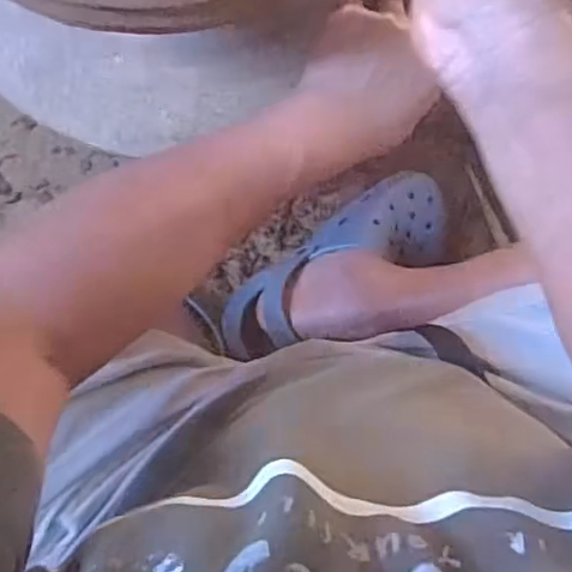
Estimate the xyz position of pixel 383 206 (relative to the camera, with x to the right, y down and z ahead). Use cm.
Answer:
(10.4, -8.8, 74.7)

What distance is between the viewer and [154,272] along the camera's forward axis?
15.00 inches

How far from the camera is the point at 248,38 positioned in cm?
51.2

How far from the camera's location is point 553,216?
30.0cm

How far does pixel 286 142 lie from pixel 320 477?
0.199m

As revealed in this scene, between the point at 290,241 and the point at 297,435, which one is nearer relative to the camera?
the point at 297,435

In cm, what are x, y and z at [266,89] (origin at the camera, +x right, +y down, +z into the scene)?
(-1.4, -15.3, 52.5)

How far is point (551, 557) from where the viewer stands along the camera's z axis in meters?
0.271

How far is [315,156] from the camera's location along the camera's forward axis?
1.368 feet

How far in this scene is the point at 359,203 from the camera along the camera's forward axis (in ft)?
2.523

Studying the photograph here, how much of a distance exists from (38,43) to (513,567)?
0.452 metres

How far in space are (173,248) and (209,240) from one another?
0.072 ft

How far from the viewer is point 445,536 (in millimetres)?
288

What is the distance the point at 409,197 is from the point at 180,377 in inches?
13.75

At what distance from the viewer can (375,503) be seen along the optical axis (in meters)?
0.305

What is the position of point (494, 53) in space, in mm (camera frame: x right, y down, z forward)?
(83, -93, 269)

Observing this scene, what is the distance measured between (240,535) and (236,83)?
356mm

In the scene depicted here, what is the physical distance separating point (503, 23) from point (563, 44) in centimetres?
2.5

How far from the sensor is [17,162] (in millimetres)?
784
